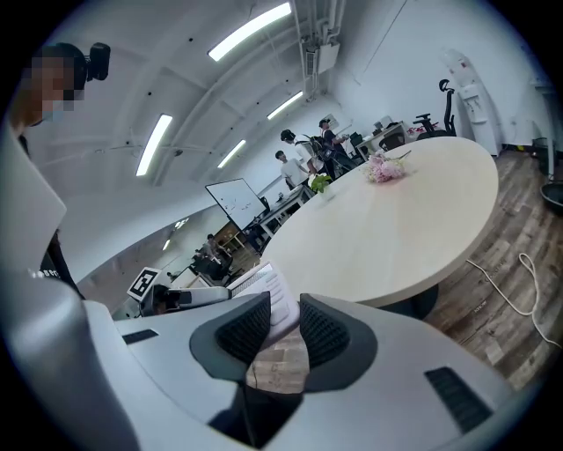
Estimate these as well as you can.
1. which one is more distant point (237,116) or the table at (396,221)
Reply in plain English.
Point (237,116) is further.
2. What's the camera depth reading for point (223,151)? A rough figure will do. Reply in plain English.
Approximately 4.1 m.
3. 0.9 m — is point (226,202) closer than that to the camera?
No.
4. From the camera's viewpoint, is point (274,134) closer in than point (308,239)?
No.
5. Work out how far the table at (396,221) is from point (274,134). A rough figure will do. Reply in plain English.
The distance is about 5.4 m.
6. For this image, determine the depth of point (370,185). A rough figure will do. Reply in plain English.
The camera is 0.4 m from point (370,185).
7. please estimate depth for point (361,126)
A rough figure will do. Reply in plain English.
3.4 m or so.
